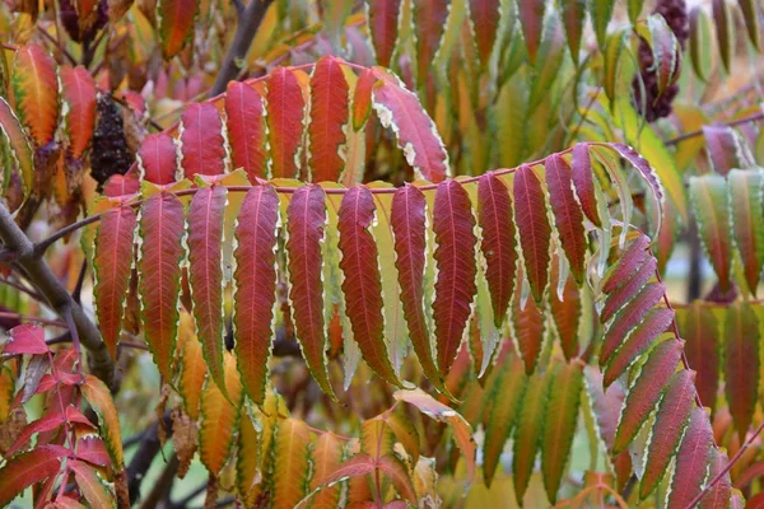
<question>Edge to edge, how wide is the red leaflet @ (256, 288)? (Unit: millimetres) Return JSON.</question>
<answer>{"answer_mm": 18}</answer>
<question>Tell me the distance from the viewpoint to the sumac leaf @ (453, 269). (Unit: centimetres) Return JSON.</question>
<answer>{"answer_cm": 75.2}</answer>
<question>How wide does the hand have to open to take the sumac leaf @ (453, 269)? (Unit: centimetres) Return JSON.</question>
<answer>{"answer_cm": 1.8}</answer>
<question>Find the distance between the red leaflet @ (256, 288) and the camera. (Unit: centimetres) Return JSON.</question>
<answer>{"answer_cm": 74.4}</answer>
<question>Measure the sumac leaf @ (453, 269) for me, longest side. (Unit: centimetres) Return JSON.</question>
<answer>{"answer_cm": 9.2}</answer>
